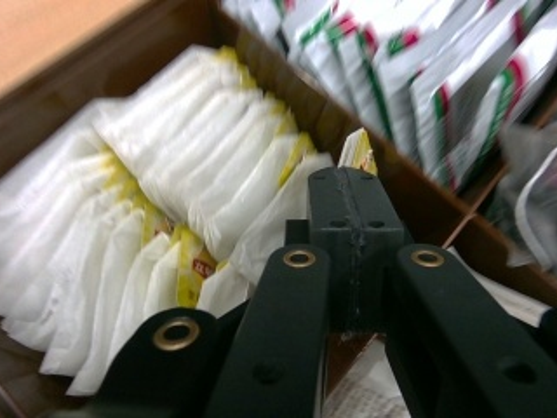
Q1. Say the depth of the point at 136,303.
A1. I'd say 12.4cm.

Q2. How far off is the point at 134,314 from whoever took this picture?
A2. It's about 12.3cm away.

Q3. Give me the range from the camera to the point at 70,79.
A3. About 13.0cm.

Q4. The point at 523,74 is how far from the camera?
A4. 11.6cm.

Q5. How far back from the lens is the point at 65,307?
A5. The depth is 12.2cm.

